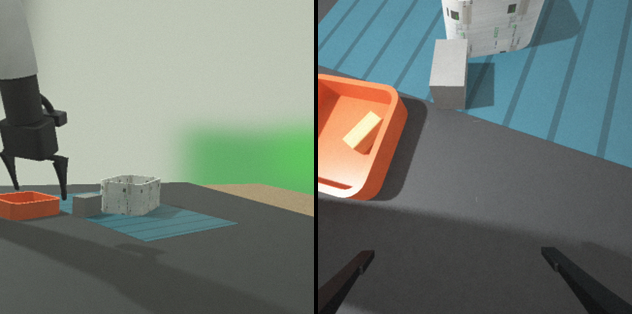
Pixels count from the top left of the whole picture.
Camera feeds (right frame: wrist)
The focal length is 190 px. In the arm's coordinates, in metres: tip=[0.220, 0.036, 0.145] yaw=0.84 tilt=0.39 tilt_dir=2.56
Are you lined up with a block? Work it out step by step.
Block: at (364, 132)
Where the gripper would land: (461, 239)
Error right in the picture ~ -0.098 m
Error up in the picture ~ 0.106 m
Picture right, in the arm's axes = (cos(yaw), sin(yaw)) = (cos(0.84), sin(0.84)) = (0.667, 0.745)
Picture up, in the arm's axes = (-sin(yaw), cos(yaw)) = (-0.745, 0.667)
Move = error right * picture right + error up * picture up = -0.098 * (0.667, 0.745) + 0.106 * (-0.745, 0.667) = (-0.144, -0.002) m
Goal = tip + move = (0.220, 0.036) + (-0.144, -0.002) = (0.076, 0.034) m
Length of the move = sqrt((-0.144)**2 + (-0.002)**2) = 0.144 m
Lined up (within 0.02 m)? 0.144 >= 0.02, so no
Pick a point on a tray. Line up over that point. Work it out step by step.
Tray: at (323, 131)
Where the gripper would land: (461, 239)
Error right in the picture ~ -0.163 m
Error up in the picture ~ 0.121 m
Picture right, in the arm's axes = (cos(yaw), sin(yaw)) = (cos(0.84), sin(0.84)) = (0.667, 0.745)
Picture up, in the arm's axes = (-sin(yaw), cos(yaw)) = (-0.745, 0.667)
Move = error right * picture right + error up * picture up = -0.163 * (0.667, 0.745) + 0.121 * (-0.745, 0.667) = (-0.199, -0.041) m
Goal = tip + move = (0.220, 0.036) + (-0.199, -0.041) = (0.021, -0.005) m
Length of the move = sqrt((-0.199)**2 + (-0.041)**2) = 0.203 m
Lined up to begin with (within 0.02 m)? 0.203 >= 0.02, so no
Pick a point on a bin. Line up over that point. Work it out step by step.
Bin: at (492, 12)
Where the gripper would land: (461, 239)
Error right in the picture ~ 0.045 m
Error up in the picture ~ 0.220 m
Picture right, in the arm's axes = (cos(yaw), sin(yaw)) = (cos(0.84), sin(0.84)) = (0.667, 0.745)
Picture up, in the arm's axes = (-sin(yaw), cos(yaw)) = (-0.745, 0.667)
Move = error right * picture right + error up * picture up = 0.045 * (0.667, 0.745) + 0.220 * (-0.745, 0.667) = (-0.134, 0.180) m
Goal = tip + move = (0.220, 0.036) + (-0.134, 0.180) = (0.086, 0.216) m
Length of the move = sqrt((-0.134)**2 + 0.180**2) = 0.224 m
Lined up to begin with (within 0.02 m)? 0.224 >= 0.02, so no
